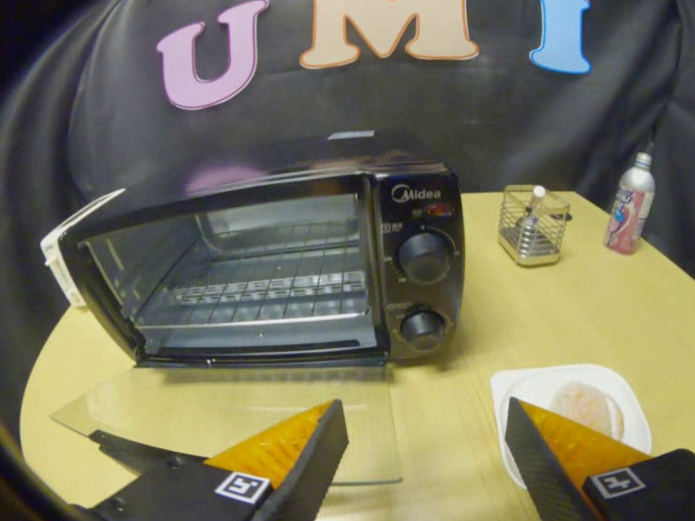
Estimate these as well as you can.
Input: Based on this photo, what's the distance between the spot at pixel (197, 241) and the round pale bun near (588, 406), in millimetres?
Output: 484 mm.
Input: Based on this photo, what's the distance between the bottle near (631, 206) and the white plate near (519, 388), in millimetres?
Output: 372 mm.
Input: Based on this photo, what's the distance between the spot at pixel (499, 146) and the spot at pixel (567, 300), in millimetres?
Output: 461 mm.
